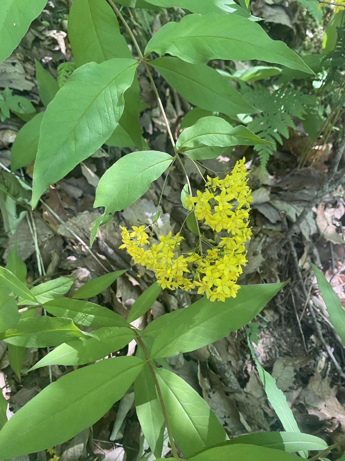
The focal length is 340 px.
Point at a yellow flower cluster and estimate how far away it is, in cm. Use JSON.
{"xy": [198, 262], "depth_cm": 23.7}
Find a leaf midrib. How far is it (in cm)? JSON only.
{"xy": [80, 398], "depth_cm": 21.3}
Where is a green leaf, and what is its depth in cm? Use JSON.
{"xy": [221, 40], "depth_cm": 22.3}
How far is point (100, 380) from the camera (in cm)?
22.0
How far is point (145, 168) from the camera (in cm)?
22.5
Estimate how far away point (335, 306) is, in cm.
26.9
